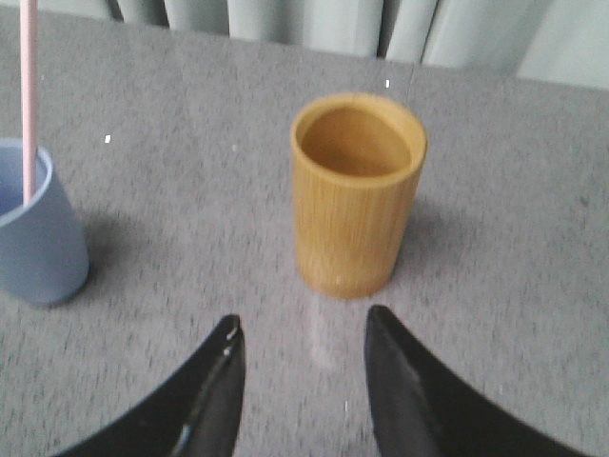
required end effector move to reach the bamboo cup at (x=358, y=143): right 3.3 centimeters, up 0.9 centimeters and forward 20.7 centimeters
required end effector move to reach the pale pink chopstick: left 14.9 centimeters, up 6.4 centimeters and forward 16.3 centimeters
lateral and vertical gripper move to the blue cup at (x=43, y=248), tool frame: left 16.1 centimeters and down 4.7 centimeters
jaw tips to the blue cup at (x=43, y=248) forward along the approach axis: 16.2 centimeters
